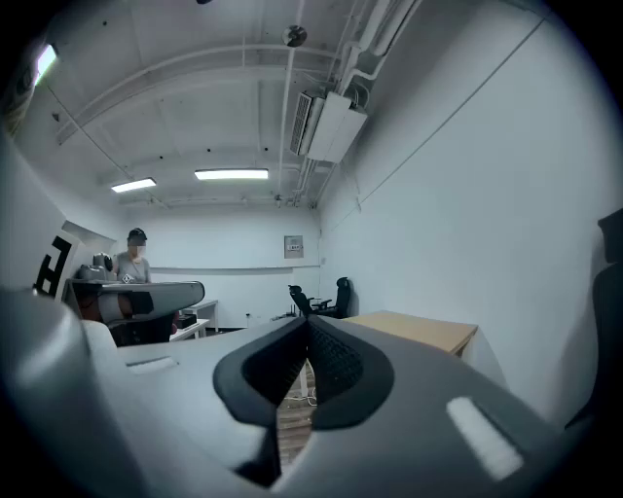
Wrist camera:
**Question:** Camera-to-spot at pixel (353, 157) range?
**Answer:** 6.5 ft

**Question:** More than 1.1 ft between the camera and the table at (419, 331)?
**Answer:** yes

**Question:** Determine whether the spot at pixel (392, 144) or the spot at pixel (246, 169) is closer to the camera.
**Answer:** the spot at pixel (392, 144)

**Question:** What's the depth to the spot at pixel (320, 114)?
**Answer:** 4.2 ft

